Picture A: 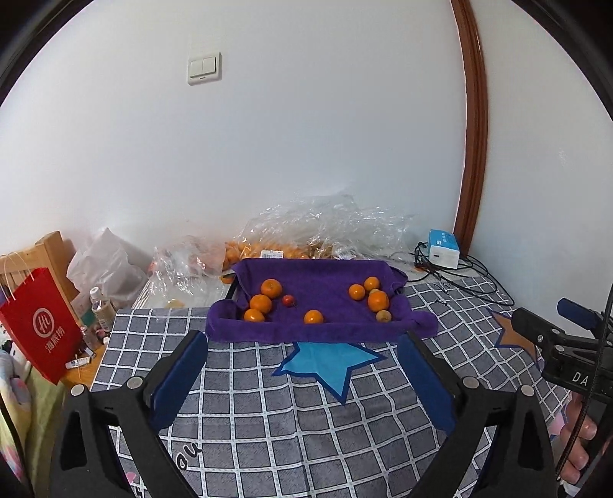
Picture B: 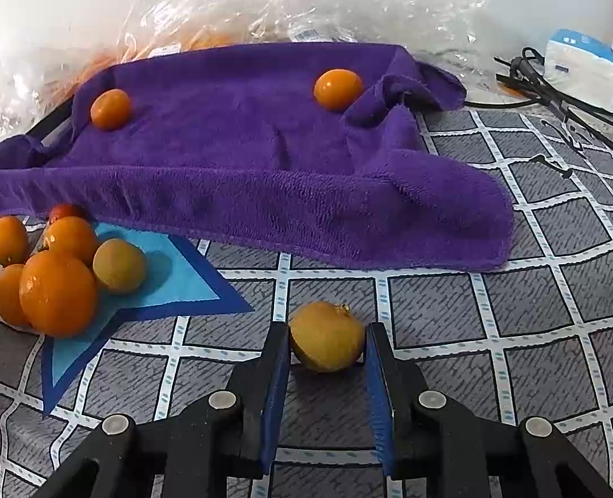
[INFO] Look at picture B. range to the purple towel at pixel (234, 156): 0.212 m
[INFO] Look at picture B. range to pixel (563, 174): 0.168 m
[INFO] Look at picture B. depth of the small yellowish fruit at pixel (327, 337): 0.108 m
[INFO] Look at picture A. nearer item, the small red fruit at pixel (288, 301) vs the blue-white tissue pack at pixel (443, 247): the small red fruit
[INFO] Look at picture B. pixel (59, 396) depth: 0.120 m
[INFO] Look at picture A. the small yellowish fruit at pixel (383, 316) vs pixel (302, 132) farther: pixel (302, 132)
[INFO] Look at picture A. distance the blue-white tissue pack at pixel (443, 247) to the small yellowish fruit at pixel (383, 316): 0.320 m
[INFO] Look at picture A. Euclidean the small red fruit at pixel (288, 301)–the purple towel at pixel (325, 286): 0.100 m
